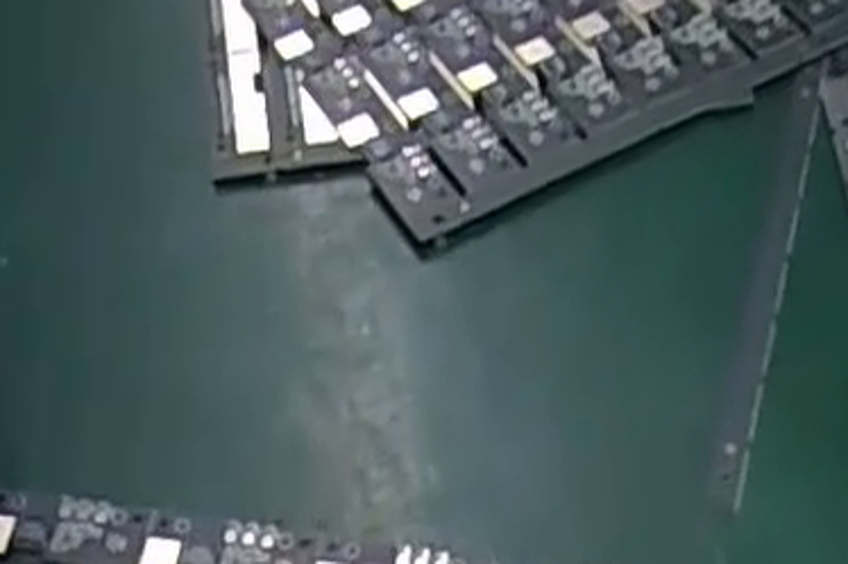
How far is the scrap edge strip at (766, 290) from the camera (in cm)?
25.0
